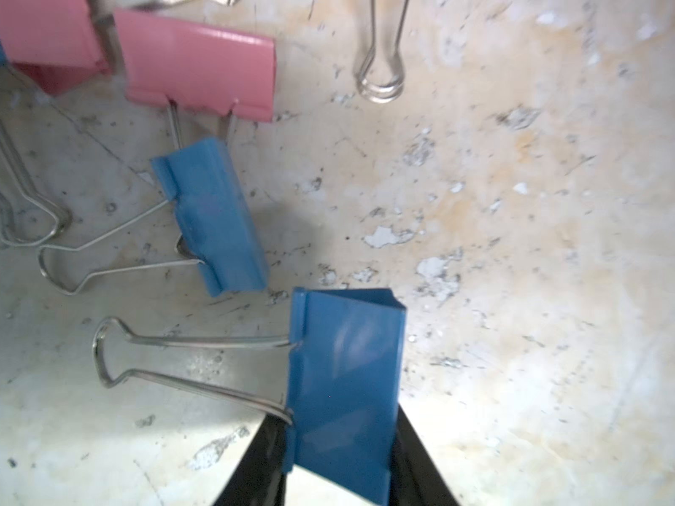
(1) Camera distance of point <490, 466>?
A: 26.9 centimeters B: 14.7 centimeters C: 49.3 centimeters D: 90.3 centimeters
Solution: B: 14.7 centimeters
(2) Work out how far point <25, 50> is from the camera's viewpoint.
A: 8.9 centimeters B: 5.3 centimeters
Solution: A: 8.9 centimeters
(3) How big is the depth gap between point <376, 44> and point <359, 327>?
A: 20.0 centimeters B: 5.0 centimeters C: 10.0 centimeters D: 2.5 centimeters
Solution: B: 5.0 centimeters
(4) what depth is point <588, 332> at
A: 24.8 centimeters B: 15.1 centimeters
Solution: B: 15.1 centimeters
